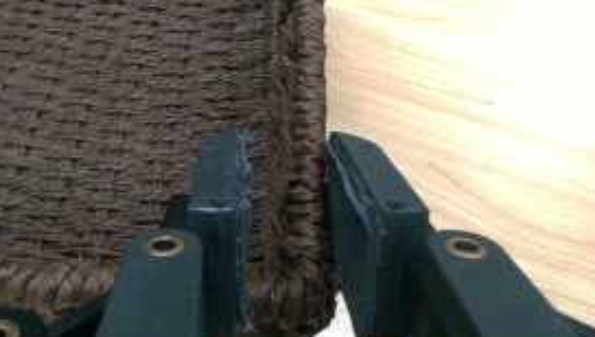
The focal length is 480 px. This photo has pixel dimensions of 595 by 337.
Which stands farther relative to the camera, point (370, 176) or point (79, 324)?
point (370, 176)

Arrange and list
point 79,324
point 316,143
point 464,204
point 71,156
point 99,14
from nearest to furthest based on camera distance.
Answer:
point 79,324 < point 316,143 < point 71,156 < point 464,204 < point 99,14

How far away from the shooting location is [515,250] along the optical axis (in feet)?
0.790

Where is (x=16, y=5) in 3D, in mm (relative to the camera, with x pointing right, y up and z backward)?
(-176, 102, -275)

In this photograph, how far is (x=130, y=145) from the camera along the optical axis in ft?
0.760

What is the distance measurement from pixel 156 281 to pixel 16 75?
24.2 centimetres

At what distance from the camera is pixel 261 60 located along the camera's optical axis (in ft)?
0.873

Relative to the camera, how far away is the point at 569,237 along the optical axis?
0.248 meters

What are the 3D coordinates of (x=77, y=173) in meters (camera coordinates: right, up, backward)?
(-0.107, -0.003, -0.222)

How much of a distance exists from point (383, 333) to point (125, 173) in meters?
0.175

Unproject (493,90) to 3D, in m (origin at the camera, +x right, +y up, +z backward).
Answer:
(0.114, 0.046, -0.293)

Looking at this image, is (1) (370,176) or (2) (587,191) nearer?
(1) (370,176)

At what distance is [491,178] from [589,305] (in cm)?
7.0

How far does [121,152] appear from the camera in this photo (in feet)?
0.754

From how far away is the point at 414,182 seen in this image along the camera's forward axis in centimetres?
25.5

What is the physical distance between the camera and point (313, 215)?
102mm

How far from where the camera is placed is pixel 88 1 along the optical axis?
28.1 cm

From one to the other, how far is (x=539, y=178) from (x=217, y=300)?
0.232 meters

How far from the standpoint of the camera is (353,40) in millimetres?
304

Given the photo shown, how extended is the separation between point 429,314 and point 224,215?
3.3cm

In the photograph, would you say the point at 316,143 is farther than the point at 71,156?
No

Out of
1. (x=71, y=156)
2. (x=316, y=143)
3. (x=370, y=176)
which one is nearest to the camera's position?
(x=370, y=176)

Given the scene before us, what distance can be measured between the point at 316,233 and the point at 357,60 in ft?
0.704
